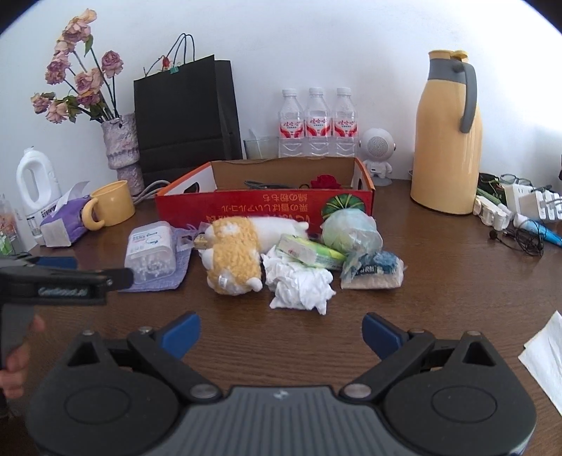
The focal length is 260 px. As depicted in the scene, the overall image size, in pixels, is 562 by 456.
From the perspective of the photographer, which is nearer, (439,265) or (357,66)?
(439,265)

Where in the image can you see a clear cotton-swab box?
(150, 250)

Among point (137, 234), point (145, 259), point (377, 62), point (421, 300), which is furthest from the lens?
point (377, 62)

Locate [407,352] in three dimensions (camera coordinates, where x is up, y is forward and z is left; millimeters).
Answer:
(-32, 72, -40)

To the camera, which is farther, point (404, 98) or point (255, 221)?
point (404, 98)

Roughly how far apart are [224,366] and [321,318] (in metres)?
0.098

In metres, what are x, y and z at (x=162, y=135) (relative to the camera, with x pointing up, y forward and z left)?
(0.293, 0.555, 0.298)

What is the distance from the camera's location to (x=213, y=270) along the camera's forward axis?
24.7cm

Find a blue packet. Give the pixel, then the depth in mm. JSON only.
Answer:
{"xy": [376, 268], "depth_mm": 254}

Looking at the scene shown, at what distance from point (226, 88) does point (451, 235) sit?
566 mm

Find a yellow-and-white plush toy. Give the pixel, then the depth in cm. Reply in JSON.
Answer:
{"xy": [235, 255], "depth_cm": 25.0}

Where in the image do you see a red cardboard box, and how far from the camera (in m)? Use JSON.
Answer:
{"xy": [245, 210], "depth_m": 0.362}

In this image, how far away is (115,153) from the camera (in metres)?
0.583

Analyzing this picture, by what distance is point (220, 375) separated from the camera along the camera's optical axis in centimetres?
18.8

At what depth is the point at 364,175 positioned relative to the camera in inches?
15.63

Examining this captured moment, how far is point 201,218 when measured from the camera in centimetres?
38.1

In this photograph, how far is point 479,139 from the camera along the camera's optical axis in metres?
0.339

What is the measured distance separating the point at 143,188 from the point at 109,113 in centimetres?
25.9

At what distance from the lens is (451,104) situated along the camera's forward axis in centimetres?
32.8

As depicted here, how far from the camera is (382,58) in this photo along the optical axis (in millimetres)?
467

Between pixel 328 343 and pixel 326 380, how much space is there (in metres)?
0.037
